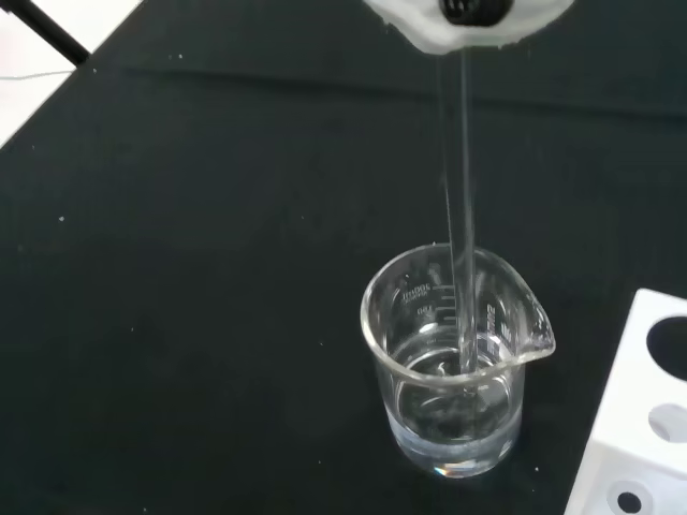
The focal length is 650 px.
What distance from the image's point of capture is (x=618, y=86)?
477mm

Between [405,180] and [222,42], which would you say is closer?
[405,180]

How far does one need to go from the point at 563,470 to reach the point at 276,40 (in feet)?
1.436

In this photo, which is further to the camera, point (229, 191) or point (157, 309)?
point (229, 191)

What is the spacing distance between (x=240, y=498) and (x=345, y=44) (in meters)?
0.391

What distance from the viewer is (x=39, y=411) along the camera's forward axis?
0.377 metres

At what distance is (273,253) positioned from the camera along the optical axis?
0.426m

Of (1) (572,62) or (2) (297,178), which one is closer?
(2) (297,178)

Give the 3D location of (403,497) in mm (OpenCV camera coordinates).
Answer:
(27, 114, 314)

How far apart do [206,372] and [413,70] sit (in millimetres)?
297

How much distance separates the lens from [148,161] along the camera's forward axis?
1.663 feet

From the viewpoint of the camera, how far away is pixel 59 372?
0.393 meters

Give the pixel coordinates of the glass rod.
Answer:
(461, 215)

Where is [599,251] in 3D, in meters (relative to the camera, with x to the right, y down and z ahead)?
(0.148, -0.004, 0.388)

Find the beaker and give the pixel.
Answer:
(456, 358)

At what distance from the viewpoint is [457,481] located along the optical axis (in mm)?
315

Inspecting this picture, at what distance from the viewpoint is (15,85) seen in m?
1.877

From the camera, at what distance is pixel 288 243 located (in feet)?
1.411

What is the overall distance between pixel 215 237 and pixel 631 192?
0.270 meters
